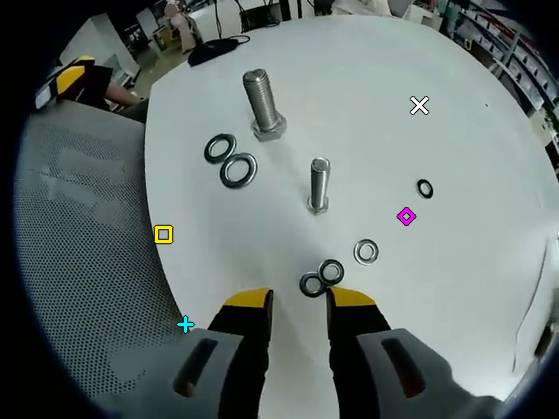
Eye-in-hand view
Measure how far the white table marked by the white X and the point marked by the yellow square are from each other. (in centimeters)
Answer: 33.6 centimetres
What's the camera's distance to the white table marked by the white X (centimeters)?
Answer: 17.0 centimetres
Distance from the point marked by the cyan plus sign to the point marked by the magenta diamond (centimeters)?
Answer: 22.6 centimetres
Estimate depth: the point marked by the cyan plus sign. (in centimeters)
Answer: 13.1 centimetres
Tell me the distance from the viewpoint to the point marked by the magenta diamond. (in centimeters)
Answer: 13.4 centimetres
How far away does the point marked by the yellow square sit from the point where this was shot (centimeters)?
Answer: 15.0 centimetres
